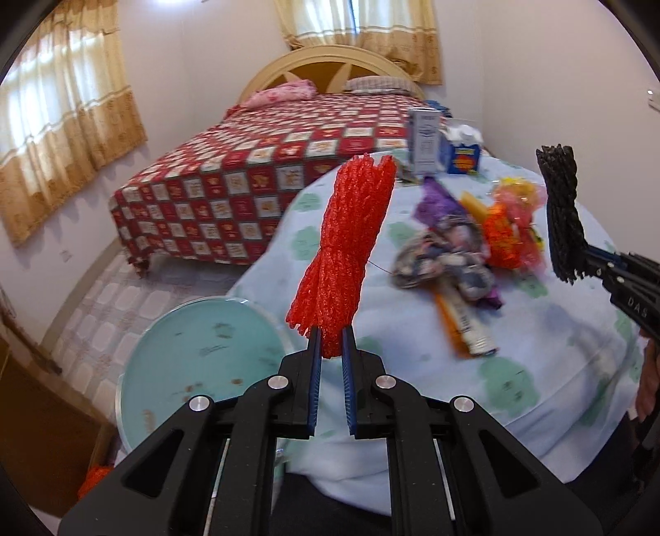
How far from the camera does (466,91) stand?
1.807m

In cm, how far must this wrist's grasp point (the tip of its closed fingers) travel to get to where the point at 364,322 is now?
8.5

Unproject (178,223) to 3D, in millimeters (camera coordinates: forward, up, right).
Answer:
(941, 206, -653)

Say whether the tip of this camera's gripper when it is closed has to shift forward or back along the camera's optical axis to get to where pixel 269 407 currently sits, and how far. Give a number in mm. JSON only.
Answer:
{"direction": "back", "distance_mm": 65}

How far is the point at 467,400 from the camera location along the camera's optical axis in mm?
63

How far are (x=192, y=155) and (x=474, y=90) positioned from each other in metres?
2.588

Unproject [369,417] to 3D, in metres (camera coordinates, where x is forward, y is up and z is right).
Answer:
(0.066, -0.043, 0.012)

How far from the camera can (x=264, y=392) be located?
0.234 ft

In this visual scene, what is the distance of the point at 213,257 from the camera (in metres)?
1.049

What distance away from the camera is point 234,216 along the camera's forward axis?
865 mm

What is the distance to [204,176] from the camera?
2.486ft

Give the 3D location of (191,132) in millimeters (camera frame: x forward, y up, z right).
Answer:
(2281, 1595, -1593)

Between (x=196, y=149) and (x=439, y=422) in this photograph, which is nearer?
(x=439, y=422)

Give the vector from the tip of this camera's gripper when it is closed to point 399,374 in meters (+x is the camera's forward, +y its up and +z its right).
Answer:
(0.043, -0.042, 0.051)

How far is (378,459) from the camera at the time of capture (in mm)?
159

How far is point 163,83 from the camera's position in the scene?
164.5 cm

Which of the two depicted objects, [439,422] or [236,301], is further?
[236,301]

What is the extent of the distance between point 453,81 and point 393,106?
141.5 centimetres

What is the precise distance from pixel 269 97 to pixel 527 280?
2330 millimetres

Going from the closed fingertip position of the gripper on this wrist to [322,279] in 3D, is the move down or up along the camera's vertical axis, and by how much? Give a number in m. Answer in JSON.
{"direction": "up", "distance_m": 0.031}

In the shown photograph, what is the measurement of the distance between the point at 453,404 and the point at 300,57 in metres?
2.828

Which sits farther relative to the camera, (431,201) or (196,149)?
(196,149)

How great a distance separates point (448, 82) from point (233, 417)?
2850 millimetres

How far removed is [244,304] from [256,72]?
2.869 metres

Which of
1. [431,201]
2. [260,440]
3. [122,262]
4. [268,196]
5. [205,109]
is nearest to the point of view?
[260,440]

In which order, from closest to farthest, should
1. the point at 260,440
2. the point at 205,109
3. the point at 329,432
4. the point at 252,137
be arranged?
1. the point at 260,440
2. the point at 329,432
3. the point at 252,137
4. the point at 205,109

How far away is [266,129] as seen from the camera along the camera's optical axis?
100.3 cm
